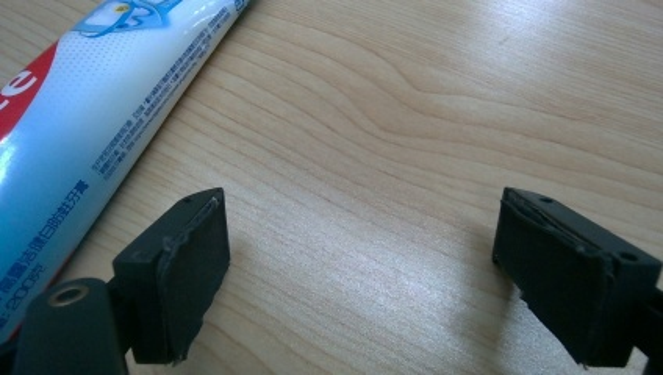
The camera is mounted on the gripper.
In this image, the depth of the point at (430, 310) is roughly 0.097 meters.
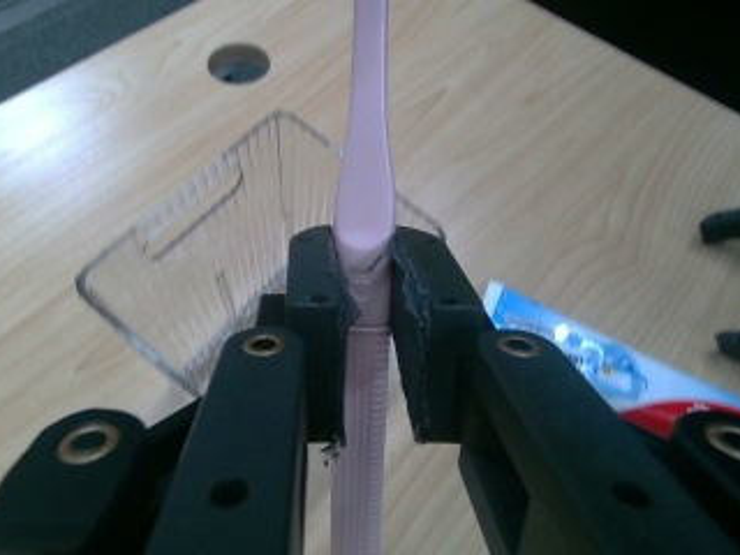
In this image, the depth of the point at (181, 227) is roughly 0.196 meters.
